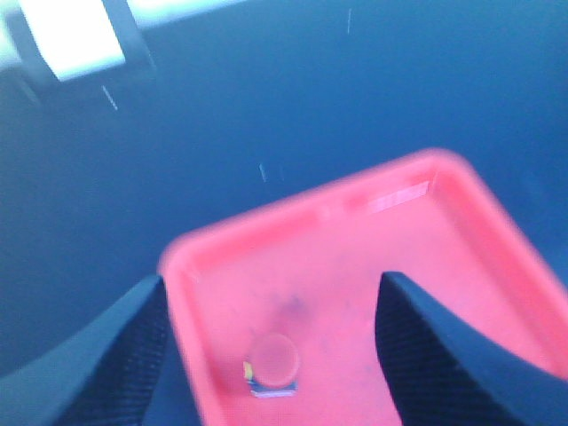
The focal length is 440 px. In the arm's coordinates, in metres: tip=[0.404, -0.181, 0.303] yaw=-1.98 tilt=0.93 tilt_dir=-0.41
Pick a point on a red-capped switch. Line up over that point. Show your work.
Red-capped switch: pixel (273, 364)
Where the gripper would land: (262, 412)
Gap right in the picture ≈ 0.008 m
Gap up in the picture ≈ 0.025 m
Picture right, in the arm's axes = (cos(yaw), sin(yaw)) = (cos(-1.98), sin(-1.98)) = (-0.398, -0.917)
Picture up, in the arm's axes = (-sin(yaw), cos(yaw)) = (0.917, -0.398)
Move = gap right × picture right + gap up × picture up = 0.008 × (-0.398, -0.917) + 0.025 × (0.917, -0.398) = (0.020, -0.017) m
Target = tip + move = (0.404, -0.181) + (0.020, -0.017) = (0.424, -0.198) m
Distance to move = √(0.020² + (-0.017)²) = 0.026 m
Lined up before the move (within 0.02 m)? 0.026 ≥ 0.02, so no
